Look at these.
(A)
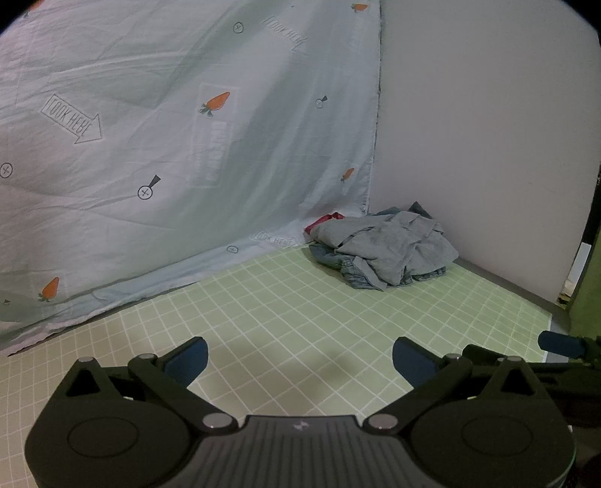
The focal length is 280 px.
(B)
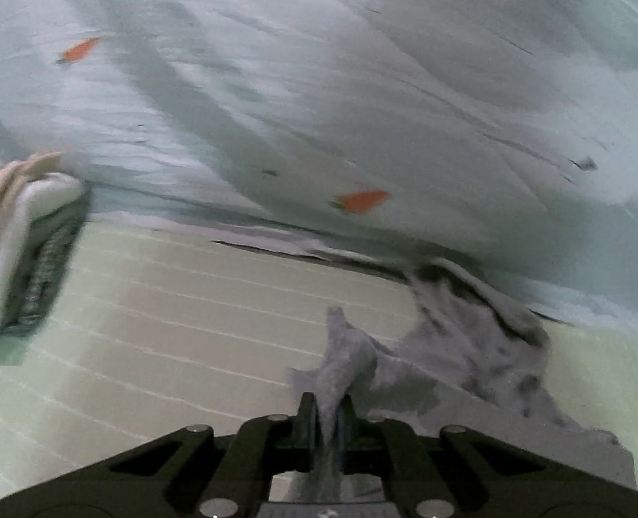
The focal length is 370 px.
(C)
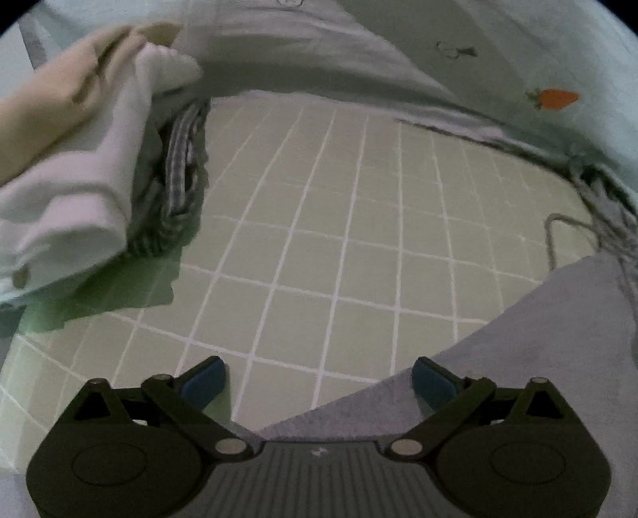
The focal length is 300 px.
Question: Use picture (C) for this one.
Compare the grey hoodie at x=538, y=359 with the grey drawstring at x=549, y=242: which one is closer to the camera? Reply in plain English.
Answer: The grey hoodie is nearer.

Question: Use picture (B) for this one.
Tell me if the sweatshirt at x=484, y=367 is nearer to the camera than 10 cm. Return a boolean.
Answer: false

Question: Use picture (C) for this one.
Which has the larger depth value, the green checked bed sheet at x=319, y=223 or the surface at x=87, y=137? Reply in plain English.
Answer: The more distant is the green checked bed sheet at x=319, y=223.

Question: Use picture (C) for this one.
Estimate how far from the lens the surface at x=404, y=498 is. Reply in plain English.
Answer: Depth: 4.4 cm.

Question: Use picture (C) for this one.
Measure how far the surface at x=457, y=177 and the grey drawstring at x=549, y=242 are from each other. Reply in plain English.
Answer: About 11.0 cm, straight-line.

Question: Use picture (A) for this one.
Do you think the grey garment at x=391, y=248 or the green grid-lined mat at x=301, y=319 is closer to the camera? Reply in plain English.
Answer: The nearer one is the green grid-lined mat.

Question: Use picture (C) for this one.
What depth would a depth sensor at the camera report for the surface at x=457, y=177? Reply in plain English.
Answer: I'd estimate 25.2 cm.

